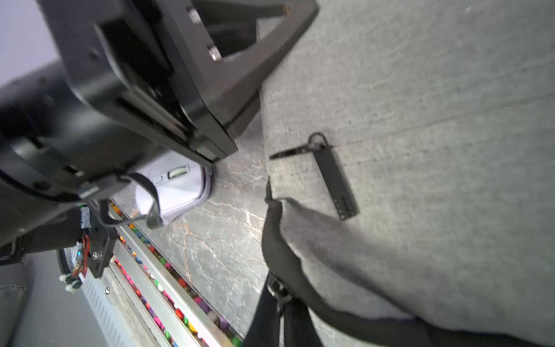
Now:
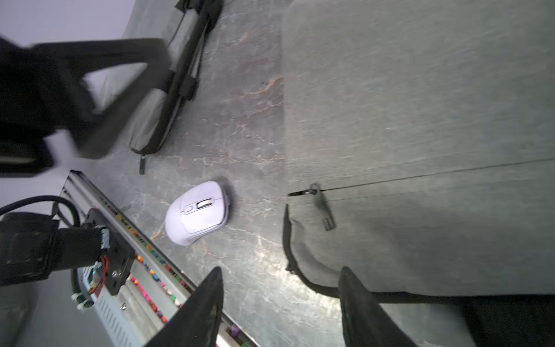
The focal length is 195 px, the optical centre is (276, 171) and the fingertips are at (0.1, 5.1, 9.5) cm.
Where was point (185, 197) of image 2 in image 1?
[154, 166]
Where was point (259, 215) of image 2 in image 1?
[247, 185]
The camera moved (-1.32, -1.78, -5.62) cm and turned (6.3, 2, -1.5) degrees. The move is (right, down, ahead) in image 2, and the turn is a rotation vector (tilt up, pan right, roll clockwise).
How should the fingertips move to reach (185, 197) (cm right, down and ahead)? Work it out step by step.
Same point in image 1: (154, 166)
Lens distortion: small
Without the rotation = (154, 166) rotated by (-6.3, -2, 1.5) degrees = (144, 184)
Shift in x = 144 − 185 = -41 px
Pixels from centre = 144 − 276 = -132 px
Depth = (focal length × move right − pixels from centre × move ahead) / shift = (195 × (-1.32) − (-132) × (-5.62)) / (-41) = (-257.4 − 741.84) / (-41) = -999.24 / (-41) = 24.4 cm
Right of the camera ≈ -11.4 cm
Down from the camera ≈ 3.1 cm
From the fingertips = (right, down, depth) − fingertips = (-11.4, 3.1, 24.4) − (0.1, 5.1, 9.5) = (-11.5, -2.0, 14.9) cm
Between the fingers? no
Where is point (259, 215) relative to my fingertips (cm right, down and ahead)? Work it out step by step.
Same point in image 1: (247, 185)
Lens distortion: small
Without the rotation = (247, 185) rotated by (-6.3, -2, 1.5) degrees = (239, 206)
Shift in x = 239 − 259 = -20 px
Pixels from centre = 239 − 276 = -37 px
Depth = (focal length × move right − pixels from centre × move ahead) / shift = (195 × (-1.32) − (-37) × (-5.62)) / (-20) = (-257.4 − 207.94) / (-20) = -465.34 / (-20) = 23.3 cm
Right of the camera ≈ -2.0 cm
Down from the camera ≈ 4.9 cm
From the fingertips = (right, down, depth) − fingertips = (-2.0, 4.9, 23.3) − (0.1, 5.1, 9.5) = (-2.1, -0.2, 13.8) cm
Between the fingers? no
